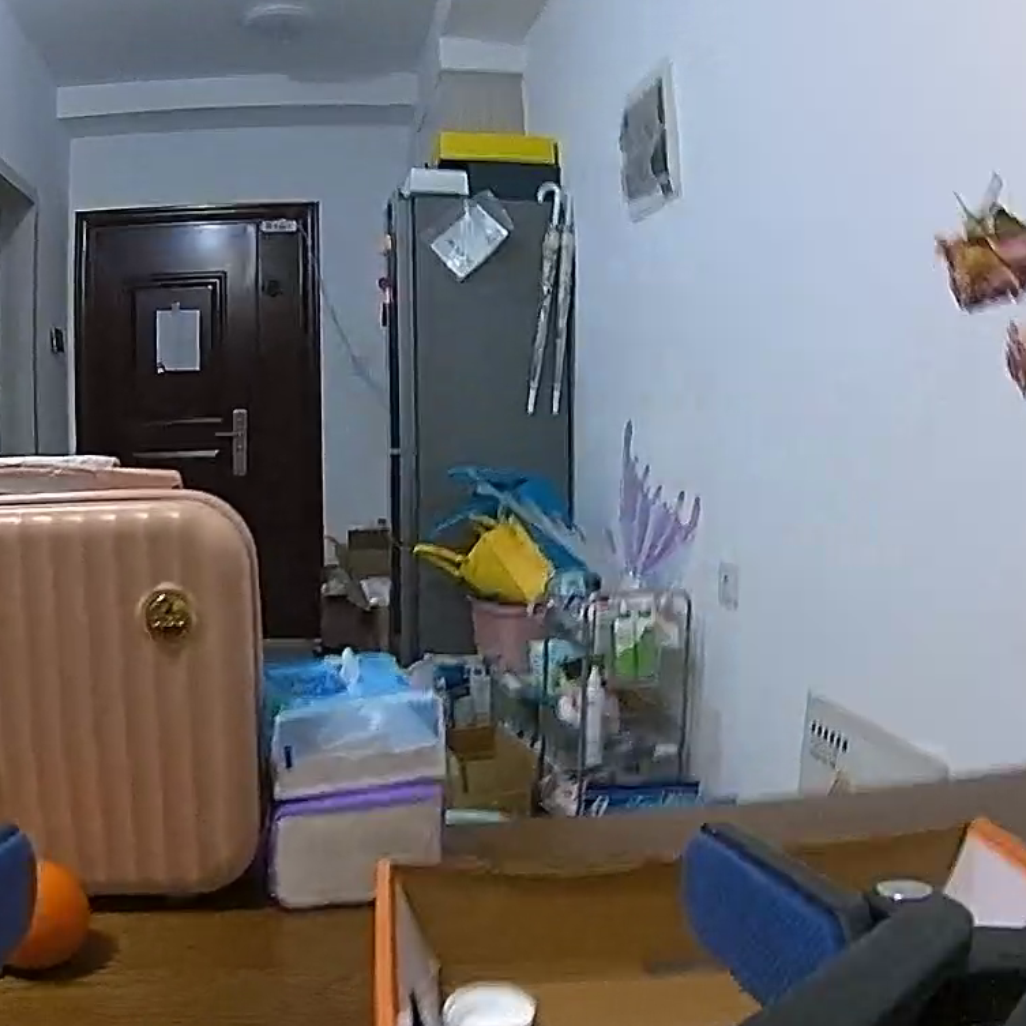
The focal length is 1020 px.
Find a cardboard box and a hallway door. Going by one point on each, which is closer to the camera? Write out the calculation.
Cardboard box: pixel (641, 1021), depth ≈ 44.8 cm
Hallway door: pixel (198, 416), depth ≈ 481.6 cm
Depths: 44.8 < 481.6
Closer: cardboard box
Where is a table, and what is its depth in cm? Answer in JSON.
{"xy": [205, 1003], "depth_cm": 47.6}
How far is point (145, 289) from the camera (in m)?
4.723
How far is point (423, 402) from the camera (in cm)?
315.8
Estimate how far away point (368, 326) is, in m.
4.821
